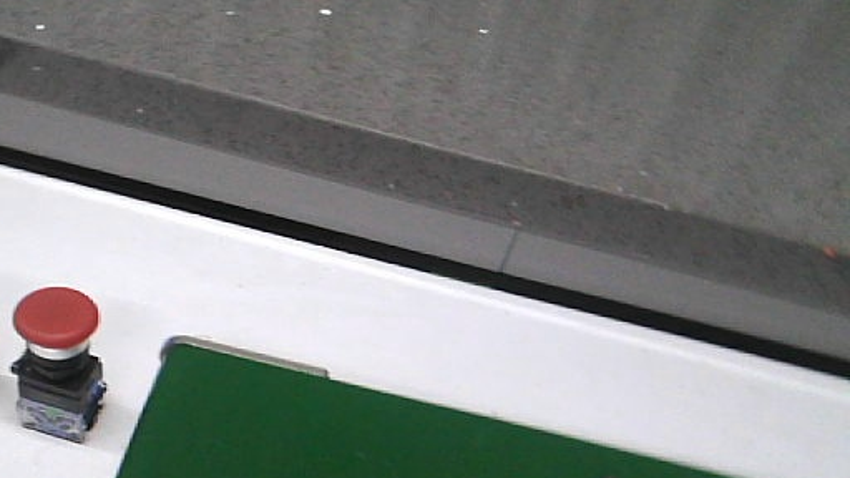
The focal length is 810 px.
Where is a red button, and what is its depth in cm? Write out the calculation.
Location: (55, 317)
Edge pixels: (14, 318), (98, 318)
Size in the image = 98 - 14 = 84 px
Real size ≈ 3.7 cm
Depth = focal length * real size / size in the image = 810 * 3.7 / 84 = 35.7 cm
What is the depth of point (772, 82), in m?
0.661
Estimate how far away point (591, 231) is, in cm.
52.0
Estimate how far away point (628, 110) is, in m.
0.578
